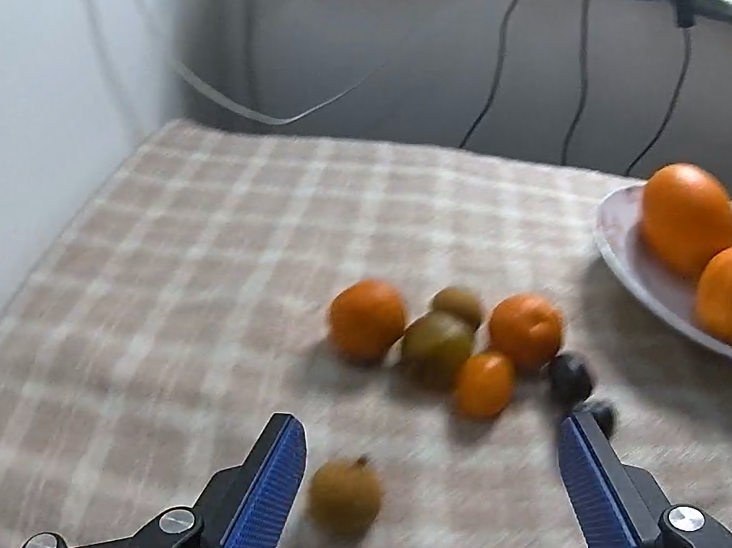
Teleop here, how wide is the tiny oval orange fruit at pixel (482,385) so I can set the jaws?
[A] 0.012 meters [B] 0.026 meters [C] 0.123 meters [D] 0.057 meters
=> [B]
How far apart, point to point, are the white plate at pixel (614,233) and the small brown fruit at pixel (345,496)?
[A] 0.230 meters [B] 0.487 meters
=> [A]
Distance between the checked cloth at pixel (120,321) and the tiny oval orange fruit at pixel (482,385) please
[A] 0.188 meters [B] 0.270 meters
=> [A]
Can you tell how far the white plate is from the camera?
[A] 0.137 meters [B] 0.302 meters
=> [B]
